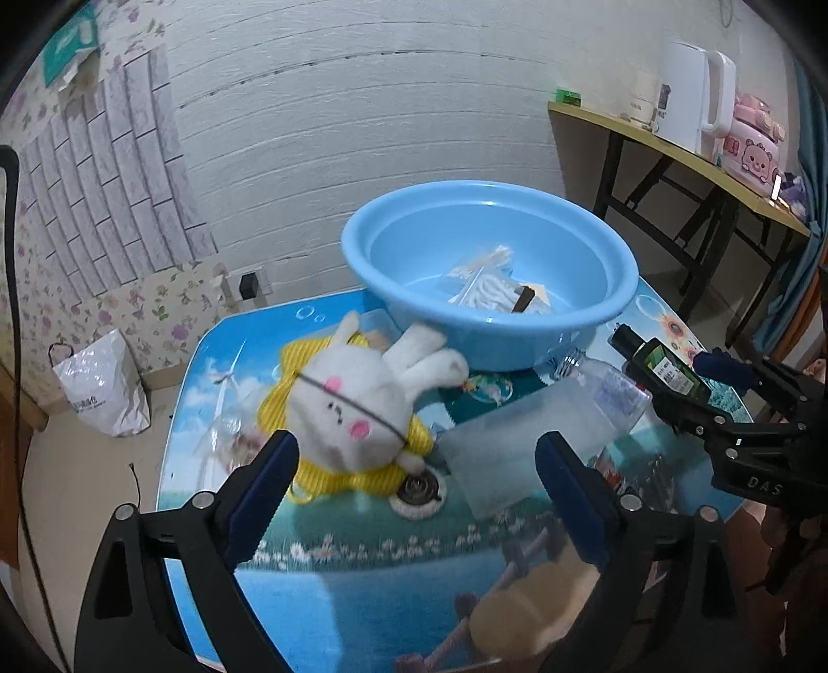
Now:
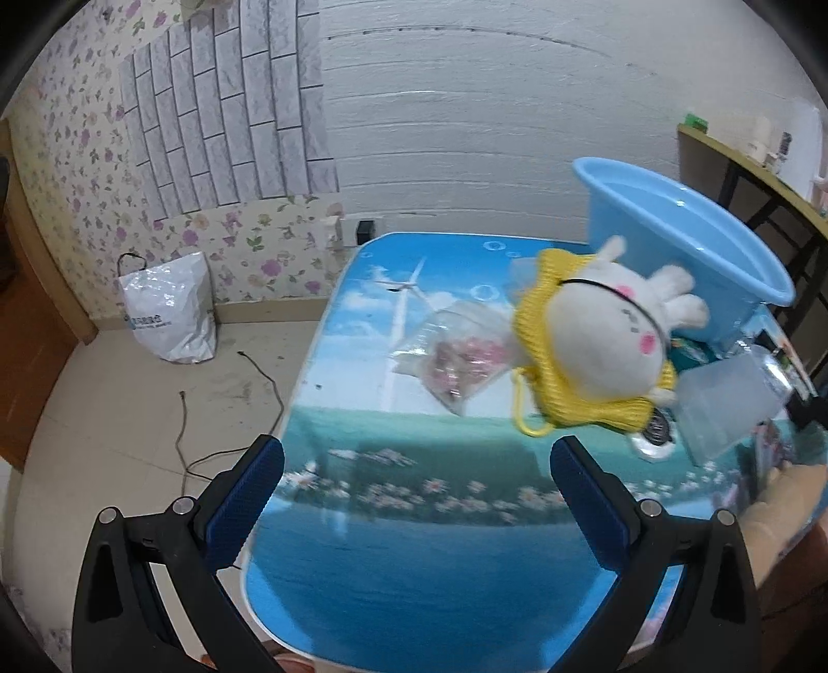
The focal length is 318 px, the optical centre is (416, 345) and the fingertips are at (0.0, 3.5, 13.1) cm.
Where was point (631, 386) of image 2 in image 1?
[358, 465]
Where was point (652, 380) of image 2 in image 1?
[390, 451]
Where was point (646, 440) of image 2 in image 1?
[402, 502]
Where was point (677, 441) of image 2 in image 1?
[448, 497]
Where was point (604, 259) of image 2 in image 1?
[337, 342]
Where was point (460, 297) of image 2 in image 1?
[263, 381]
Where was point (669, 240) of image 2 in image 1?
[400, 307]
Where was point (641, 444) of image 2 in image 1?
[399, 506]
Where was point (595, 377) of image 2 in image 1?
[322, 460]
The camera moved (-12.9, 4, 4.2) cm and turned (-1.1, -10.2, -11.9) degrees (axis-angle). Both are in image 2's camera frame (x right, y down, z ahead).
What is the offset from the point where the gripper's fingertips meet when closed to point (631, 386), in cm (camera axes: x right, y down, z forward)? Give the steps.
Same point in image 1: (358, 465)
Lens distortion: too large to triangulate
Estimated depth ≈ 13.9 cm
Right of the camera ≈ 11.4 cm
Down from the camera ≈ 2.2 cm
Offset = (right, down, depth) - fingertips = (11.4, 2.2, 13.9) - (0.0, 3.5, 13.1) = (11.4, -1.3, 0.8) cm
Is that point where the fingertips would close? no
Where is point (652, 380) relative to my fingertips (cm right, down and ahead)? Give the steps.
Same point in image 1: (390, 451)
Lens distortion: too large to triangulate
Estimated depth ≈ 13.9 cm
Right of the camera ≈ 13.0 cm
Down from the camera ≈ 1.9 cm
Offset = (right, down, depth) - fingertips = (13.0, 1.9, 13.9) - (0.0, 3.5, 13.1) = (13.0, -1.6, 0.8) cm
Is that point where the fingertips would close? no
